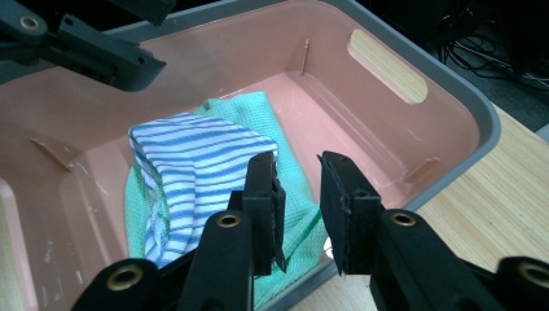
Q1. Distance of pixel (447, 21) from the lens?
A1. Somewhere near 131 centimetres.

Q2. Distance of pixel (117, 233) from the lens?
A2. Somewhere near 20 centimetres.

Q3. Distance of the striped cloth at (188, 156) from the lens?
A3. Somewhere near 21 centimetres.

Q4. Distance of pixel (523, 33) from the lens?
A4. Somewhere near 125 centimetres.

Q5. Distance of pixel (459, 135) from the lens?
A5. Somewhere near 19 centimetres.

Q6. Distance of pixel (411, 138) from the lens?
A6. Somewhere near 23 centimetres.

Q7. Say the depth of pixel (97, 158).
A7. The camera is 23 centimetres from pixel (97, 158).

